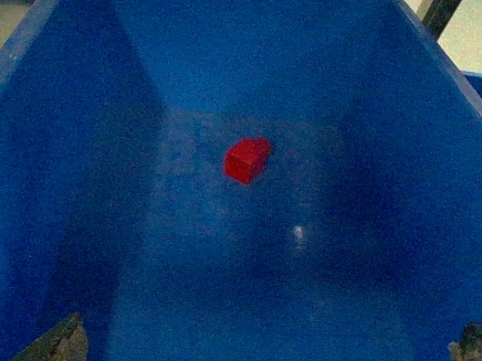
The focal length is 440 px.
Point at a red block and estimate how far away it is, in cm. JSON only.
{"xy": [249, 161], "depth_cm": 47.8}
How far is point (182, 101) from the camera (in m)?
0.569
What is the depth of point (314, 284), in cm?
41.9
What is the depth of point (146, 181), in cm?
48.2
